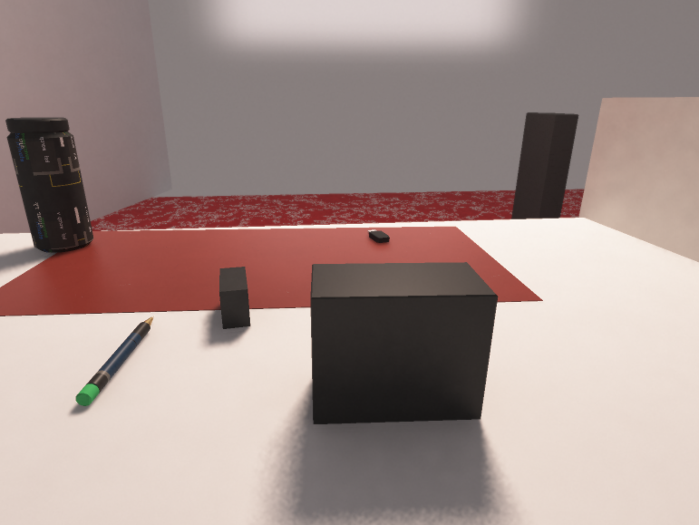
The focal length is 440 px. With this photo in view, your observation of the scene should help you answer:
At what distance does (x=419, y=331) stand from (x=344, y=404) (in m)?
0.061

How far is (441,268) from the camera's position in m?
0.268

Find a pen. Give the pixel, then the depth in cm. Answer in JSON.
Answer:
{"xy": [112, 364], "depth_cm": 29.6}

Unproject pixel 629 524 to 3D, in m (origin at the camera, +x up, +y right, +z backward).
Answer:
(-0.117, 0.125, -0.197)

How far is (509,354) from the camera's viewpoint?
0.328 meters

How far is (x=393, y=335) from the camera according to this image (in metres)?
0.237

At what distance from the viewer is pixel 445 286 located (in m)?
0.242

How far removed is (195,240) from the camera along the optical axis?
0.583 meters

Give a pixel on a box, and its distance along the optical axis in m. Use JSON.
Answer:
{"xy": [399, 342], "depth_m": 0.239}

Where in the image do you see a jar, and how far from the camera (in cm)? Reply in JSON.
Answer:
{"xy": [50, 182], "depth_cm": 50.1}

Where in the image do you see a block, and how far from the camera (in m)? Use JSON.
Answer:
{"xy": [234, 297], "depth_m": 0.352}

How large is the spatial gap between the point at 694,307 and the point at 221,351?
42.1 cm

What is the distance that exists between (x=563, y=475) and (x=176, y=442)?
20.4 centimetres

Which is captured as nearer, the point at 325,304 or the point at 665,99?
the point at 325,304

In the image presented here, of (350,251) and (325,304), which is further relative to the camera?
(350,251)

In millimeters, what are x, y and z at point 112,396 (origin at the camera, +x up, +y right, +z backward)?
(-85, -149, -277)

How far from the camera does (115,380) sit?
29.3cm

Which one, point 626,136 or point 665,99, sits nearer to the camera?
point 665,99

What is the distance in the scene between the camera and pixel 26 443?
238 millimetres

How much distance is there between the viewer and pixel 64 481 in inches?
8.45

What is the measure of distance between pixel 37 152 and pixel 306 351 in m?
0.398
